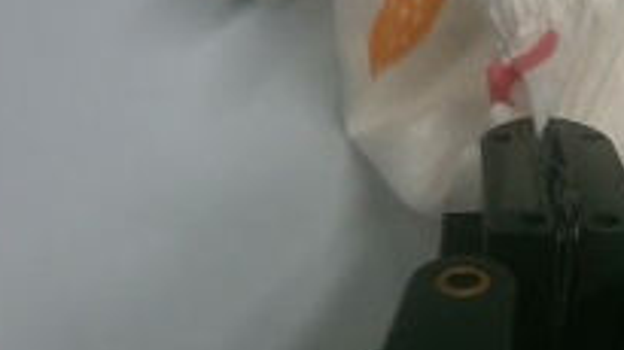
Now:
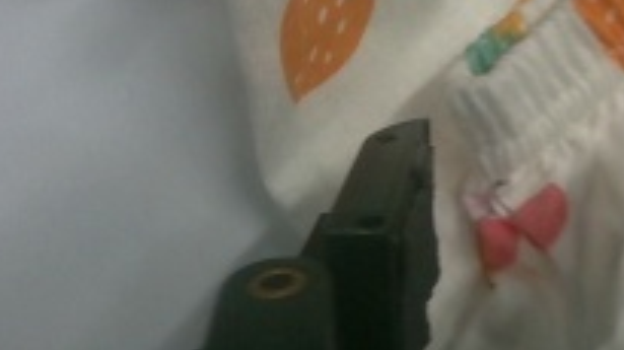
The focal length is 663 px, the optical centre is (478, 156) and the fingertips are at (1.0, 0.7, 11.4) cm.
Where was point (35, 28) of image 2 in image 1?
[194, 63]
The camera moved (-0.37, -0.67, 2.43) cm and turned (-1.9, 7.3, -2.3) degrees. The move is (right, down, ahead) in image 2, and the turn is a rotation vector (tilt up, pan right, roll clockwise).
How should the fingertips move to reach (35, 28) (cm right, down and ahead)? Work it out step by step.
Match in image 1: (194, 63)
Lens distortion: small
Corrected for the turn = (194, 63) rotated by (1.9, -7.3, 2.3) degrees = (90, 20)
Shift in x = 90 − 35 = 55 px
Pixels from centre = 90 − 478 = -388 px
Depth = (focal length × move right − pixels from centre × move ahead) ÷ shift = (663 × (-0.37) − (-388) × 2.43) ÷ 55 = (-245.31 − (-942.84)) ÷ 55 = 697.53 ÷ 55 = 12.7 cm
Right of the camera = (x − centre x) × depth ÷ focal length = (35 − 478) × 12.7 ÷ 663 = -8.5 cm
Down from the camera = (y − centre y) × depth ÷ focal length = (28 − 156) × 12.7 ÷ 663 = -2.5 cm
From the fingertips = (right, down, depth) − fingertips = (-8.5, -2.5, 12.7) − (1.0, 0.7, 11.4) = (-9.5, -3.2, 1.3) cm
Between the fingers? no
